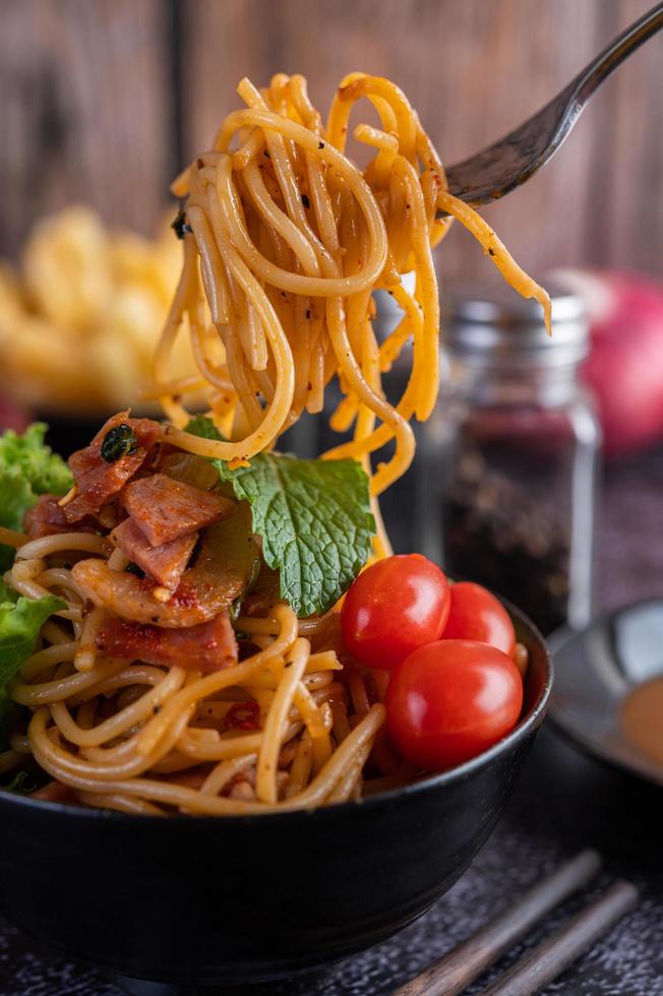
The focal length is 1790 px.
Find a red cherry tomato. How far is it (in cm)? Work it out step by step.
Pixel: (451, 702)
Edge pixels: (392, 740), (514, 664)
Size in the image = sqrt((514 - 392)^2 + (740 - 664)^2) = 144 px
True size ≈ 2.6 cm
Distance from the camera = focal length * true size / size in the image = 1790 * 2.6 / 144 = 32.3 cm
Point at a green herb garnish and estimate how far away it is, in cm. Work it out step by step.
Pixel: (305, 519)
Edge pixels: (199, 416), (348, 586)
Size in the image = sqrt((348 - 199)^2 + (586 - 416)^2) = 226 px
True size ≈ 4.4 cm
Distance from the camera = focal length * true size / size in the image = 1790 * 4.4 / 226 = 34.8 cm
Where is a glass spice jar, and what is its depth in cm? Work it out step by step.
Pixel: (515, 457)
Edge pixels: (502, 290), (545, 631)
Size in the image = sqrt((545 - 502)^2 + (631 - 290)^2) = 344 px
True size ≈ 10.7 cm
Distance from the camera = focal length * true size / size in the image = 1790 * 10.7 / 344 = 55.7 cm
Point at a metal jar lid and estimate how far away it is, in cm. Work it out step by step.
Pixel: (514, 326)
Edge pixels: (442, 320), (588, 333)
Size in the image = sqrt((588 - 442)^2 + (333 - 320)^2) = 147 px
True size ≈ 4.5 cm
Distance from the camera = focal length * true size / size in the image = 1790 * 4.5 / 147 = 54.8 cm
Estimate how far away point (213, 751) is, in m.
0.321
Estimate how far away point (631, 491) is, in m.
0.660
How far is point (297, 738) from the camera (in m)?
0.334
